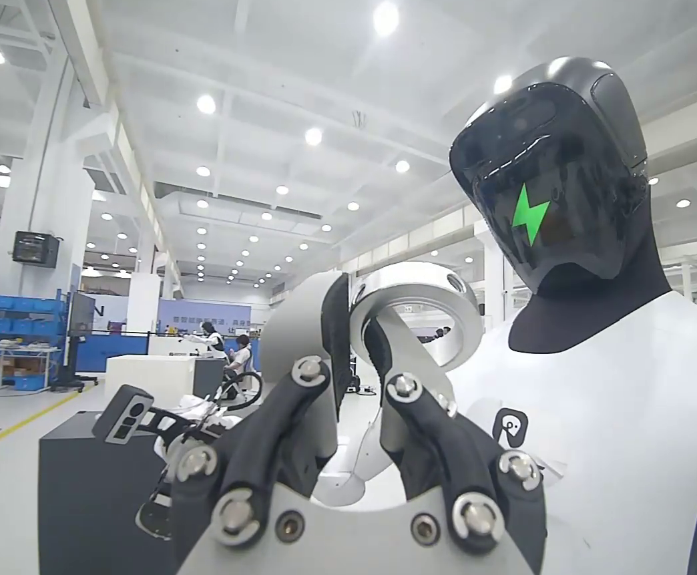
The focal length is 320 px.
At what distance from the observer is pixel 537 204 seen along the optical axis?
308 mm

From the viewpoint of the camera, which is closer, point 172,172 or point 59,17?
point 59,17

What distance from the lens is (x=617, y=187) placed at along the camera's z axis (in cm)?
27.5

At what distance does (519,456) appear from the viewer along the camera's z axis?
73 millimetres

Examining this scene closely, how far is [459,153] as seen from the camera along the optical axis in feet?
1.144

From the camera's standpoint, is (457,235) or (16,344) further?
(457,235)

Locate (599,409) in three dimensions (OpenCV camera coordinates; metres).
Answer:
(0.191, 0.092, 0.226)

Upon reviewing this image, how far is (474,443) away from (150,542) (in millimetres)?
1342

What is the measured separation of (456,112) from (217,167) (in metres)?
4.712

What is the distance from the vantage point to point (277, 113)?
536.1cm

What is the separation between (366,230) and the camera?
8.528 m

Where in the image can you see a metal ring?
(424, 288)

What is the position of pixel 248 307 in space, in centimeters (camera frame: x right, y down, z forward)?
(-244.6, 49.0, 783.0)

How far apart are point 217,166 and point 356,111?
318.2cm

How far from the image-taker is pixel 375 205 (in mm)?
7668

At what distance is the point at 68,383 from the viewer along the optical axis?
5.328m

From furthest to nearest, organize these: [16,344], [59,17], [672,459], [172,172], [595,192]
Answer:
[172,172], [16,344], [59,17], [595,192], [672,459]

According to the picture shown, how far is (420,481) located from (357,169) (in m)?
6.937
